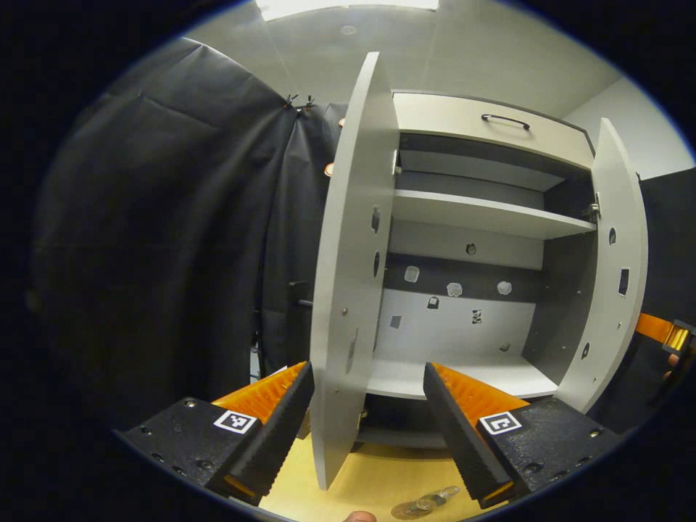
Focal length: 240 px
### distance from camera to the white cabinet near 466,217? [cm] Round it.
49 cm.

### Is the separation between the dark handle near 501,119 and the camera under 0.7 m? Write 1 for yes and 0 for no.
1

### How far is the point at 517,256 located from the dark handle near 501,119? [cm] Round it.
44 cm

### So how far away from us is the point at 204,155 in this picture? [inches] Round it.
About 17 in from the camera.

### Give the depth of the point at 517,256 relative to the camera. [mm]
About 547 mm.

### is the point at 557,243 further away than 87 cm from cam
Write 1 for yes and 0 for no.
0

